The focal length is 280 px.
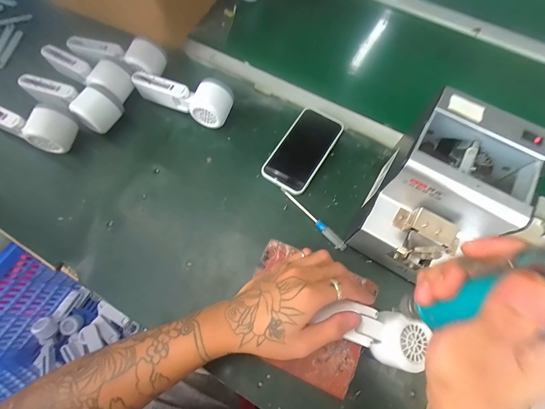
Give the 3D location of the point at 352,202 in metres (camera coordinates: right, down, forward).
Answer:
(0.121, -0.003, 0.424)

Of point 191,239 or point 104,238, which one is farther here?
point 191,239

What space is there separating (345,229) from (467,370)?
248 mm

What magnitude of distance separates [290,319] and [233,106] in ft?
1.123

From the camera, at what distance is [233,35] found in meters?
0.630

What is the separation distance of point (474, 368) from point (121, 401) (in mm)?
292

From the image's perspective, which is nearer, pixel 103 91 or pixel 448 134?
pixel 448 134

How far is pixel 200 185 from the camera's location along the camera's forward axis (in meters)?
0.447

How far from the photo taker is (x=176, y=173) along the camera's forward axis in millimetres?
442

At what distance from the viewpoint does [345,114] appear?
47.6 cm

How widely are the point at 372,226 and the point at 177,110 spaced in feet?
1.173

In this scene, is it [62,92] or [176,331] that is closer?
[176,331]

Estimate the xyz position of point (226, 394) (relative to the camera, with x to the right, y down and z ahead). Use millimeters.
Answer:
(-80, 328, 482)

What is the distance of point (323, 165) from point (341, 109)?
0.376ft

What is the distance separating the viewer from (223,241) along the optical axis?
46.9 cm

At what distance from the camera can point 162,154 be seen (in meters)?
0.450

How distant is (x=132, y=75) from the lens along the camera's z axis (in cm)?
45.3

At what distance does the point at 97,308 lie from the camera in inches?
40.57

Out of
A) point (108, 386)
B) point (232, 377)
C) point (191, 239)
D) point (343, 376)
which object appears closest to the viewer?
point (108, 386)

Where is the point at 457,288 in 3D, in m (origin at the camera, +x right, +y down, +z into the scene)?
(0.123, 0.056, 0.186)

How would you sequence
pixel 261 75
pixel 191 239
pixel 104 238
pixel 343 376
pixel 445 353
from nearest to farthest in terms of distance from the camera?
pixel 445 353
pixel 343 376
pixel 104 238
pixel 191 239
pixel 261 75

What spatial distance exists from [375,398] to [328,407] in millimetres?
56

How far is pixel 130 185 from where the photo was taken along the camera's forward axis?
1.441 ft
